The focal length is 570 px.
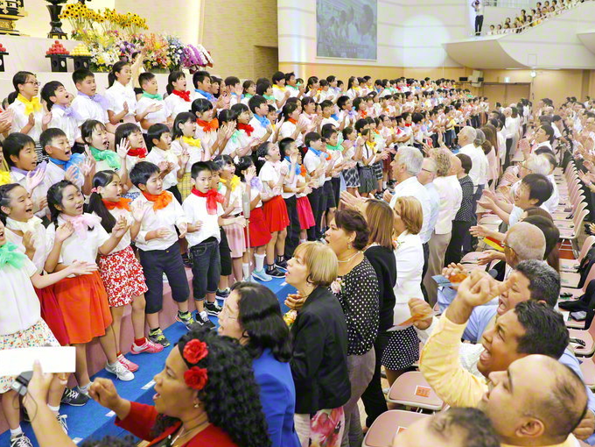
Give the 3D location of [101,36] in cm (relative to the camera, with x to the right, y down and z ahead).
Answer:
(-269, -257, 817)

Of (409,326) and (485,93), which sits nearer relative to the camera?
(409,326)

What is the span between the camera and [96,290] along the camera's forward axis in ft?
12.8

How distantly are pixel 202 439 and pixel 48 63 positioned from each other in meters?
7.96

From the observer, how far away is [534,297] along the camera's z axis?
99.5 inches

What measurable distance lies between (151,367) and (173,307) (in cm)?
84

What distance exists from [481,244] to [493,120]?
6.44 metres

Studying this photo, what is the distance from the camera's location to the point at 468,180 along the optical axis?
6.52m

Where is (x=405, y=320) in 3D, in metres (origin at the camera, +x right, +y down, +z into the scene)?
(0.68, 0.61, 3.56)

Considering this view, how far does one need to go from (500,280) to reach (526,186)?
77cm

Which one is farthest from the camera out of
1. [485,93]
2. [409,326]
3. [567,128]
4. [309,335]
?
[485,93]

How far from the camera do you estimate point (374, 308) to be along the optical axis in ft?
9.93

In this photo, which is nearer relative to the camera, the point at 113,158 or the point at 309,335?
the point at 309,335

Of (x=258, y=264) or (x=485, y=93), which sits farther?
(x=485, y=93)

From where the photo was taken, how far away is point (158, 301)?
452cm

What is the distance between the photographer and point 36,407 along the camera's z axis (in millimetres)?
1895

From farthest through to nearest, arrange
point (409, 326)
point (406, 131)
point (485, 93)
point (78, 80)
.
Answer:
point (485, 93) > point (406, 131) > point (78, 80) > point (409, 326)

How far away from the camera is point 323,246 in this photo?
109 inches

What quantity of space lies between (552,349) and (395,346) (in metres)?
1.67

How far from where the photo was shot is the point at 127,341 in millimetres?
4516

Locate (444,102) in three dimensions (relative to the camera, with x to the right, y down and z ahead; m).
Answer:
(4.24, -3.48, 16.16)

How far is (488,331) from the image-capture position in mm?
2167

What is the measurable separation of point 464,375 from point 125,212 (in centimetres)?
297
